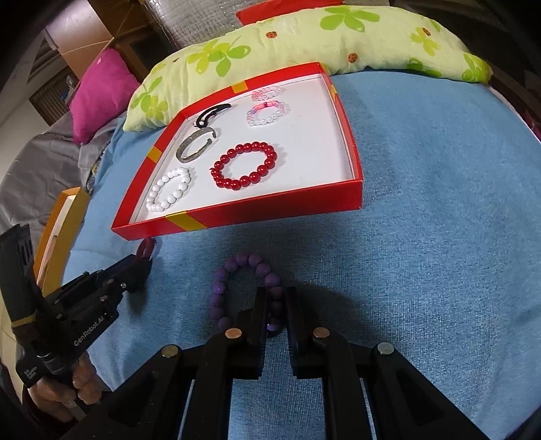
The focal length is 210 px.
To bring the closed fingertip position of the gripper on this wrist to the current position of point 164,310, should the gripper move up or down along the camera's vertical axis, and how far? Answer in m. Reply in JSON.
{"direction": "down", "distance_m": 0.025}

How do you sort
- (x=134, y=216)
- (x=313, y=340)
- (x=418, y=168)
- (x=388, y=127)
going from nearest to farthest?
(x=313, y=340), (x=418, y=168), (x=388, y=127), (x=134, y=216)

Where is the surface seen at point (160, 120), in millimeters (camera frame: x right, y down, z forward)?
(-253, -263, 355)

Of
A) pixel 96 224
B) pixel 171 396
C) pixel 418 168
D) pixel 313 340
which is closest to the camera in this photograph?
pixel 171 396

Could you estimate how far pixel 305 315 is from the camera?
9.1 cm

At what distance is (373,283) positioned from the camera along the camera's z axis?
110 mm

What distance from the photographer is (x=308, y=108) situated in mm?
208

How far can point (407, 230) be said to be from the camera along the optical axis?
0.380 ft

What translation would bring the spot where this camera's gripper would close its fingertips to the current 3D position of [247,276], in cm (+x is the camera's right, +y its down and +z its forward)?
(-2.0, -1.0, 1.2)

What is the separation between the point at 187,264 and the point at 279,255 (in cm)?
8.1

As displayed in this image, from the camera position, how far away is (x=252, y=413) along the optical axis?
0.319 ft

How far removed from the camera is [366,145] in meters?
0.160

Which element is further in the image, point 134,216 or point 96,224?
point 96,224

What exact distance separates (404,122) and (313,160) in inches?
4.62

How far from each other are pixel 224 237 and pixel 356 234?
10.0cm

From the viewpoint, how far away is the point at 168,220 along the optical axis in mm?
164

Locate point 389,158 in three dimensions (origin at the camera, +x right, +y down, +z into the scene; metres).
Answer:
(0.097, -0.068, 0.146)

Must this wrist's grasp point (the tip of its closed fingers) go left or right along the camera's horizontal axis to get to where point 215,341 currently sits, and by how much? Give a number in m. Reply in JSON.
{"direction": "left", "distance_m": 0.024}

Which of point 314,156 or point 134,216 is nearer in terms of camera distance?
point 314,156

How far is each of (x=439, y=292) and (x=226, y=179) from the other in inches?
7.34

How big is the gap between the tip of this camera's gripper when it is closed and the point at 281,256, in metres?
0.027

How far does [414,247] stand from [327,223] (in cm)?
6.2

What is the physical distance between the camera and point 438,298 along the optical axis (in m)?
0.090

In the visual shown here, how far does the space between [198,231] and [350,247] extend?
0.415ft

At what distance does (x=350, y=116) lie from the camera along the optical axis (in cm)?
18.6

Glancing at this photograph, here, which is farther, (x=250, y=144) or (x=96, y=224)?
(x=96, y=224)

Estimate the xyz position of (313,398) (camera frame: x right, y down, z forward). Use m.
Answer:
(0.023, 0.092, 0.092)
